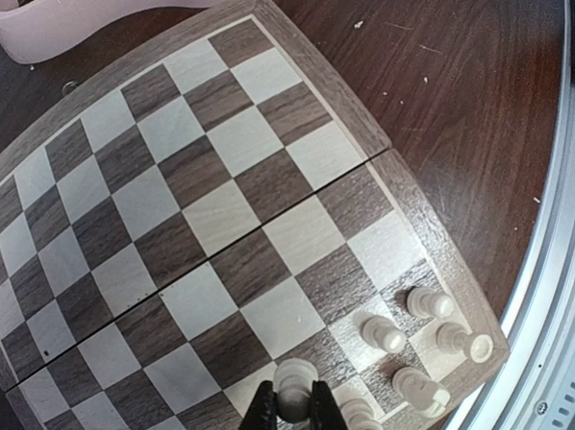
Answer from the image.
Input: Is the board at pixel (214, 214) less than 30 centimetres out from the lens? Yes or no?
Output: yes
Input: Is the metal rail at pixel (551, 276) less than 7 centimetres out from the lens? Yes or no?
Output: no
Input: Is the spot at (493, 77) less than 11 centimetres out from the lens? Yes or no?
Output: no
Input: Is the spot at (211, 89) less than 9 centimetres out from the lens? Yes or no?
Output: no
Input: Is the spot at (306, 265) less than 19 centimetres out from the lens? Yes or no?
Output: yes
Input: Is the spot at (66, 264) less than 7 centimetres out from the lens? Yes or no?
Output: no
